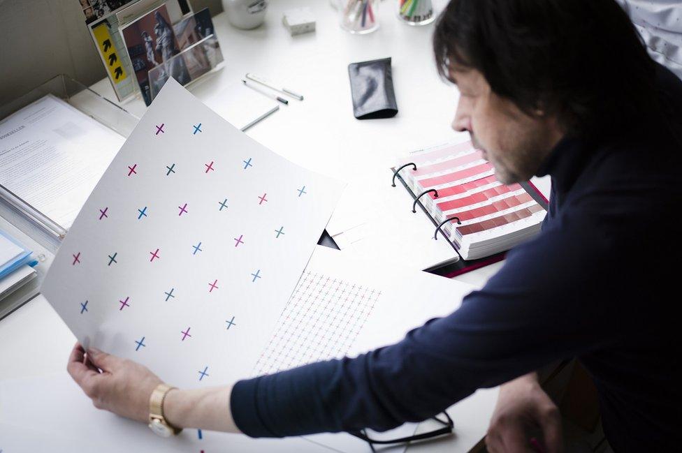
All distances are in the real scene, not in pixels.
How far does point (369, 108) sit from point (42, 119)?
68 centimetres

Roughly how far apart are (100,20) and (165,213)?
500mm

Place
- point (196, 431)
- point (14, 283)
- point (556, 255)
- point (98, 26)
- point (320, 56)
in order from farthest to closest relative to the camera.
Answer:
point (320, 56)
point (98, 26)
point (14, 283)
point (196, 431)
point (556, 255)

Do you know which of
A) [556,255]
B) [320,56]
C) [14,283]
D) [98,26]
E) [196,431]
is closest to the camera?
[556,255]

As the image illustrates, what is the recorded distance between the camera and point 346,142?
134cm

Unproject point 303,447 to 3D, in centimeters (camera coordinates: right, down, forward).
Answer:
(-5, 29, 87)

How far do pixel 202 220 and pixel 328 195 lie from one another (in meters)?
0.23

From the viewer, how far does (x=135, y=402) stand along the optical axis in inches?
34.4

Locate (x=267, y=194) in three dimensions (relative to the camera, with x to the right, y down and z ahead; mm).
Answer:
(-126, -55, 1112)

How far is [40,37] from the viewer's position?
55.2 inches

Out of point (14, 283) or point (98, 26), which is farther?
point (98, 26)

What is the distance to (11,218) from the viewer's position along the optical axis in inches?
46.9

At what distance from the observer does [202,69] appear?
4.92ft

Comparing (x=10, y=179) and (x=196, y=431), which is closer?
(x=196, y=431)

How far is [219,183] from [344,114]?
43 cm

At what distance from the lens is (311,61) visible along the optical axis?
61.4 inches

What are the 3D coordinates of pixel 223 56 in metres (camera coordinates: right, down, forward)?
(-0.28, -0.41, 1.57)

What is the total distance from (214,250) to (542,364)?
54 centimetres

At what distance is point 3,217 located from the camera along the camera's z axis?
3.92 feet

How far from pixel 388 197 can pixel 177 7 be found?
642mm

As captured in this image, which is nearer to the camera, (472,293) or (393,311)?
(472,293)

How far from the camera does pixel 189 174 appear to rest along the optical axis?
1054 mm

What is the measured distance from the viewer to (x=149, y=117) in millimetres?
1026
